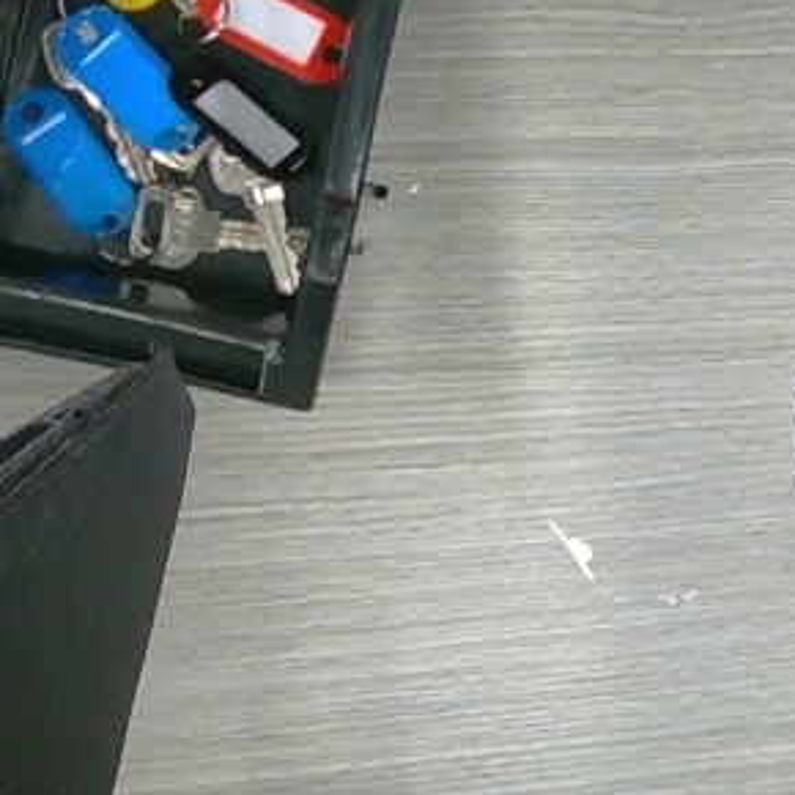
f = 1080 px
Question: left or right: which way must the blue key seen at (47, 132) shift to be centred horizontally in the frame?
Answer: right

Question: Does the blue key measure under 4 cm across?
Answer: Yes.

